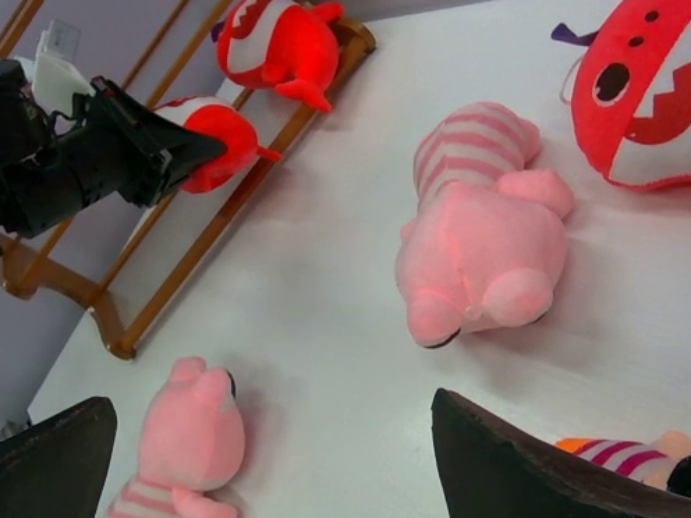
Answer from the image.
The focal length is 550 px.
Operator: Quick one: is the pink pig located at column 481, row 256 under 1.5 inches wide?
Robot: No.
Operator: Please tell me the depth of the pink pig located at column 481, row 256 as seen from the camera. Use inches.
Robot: 13.0 inches.
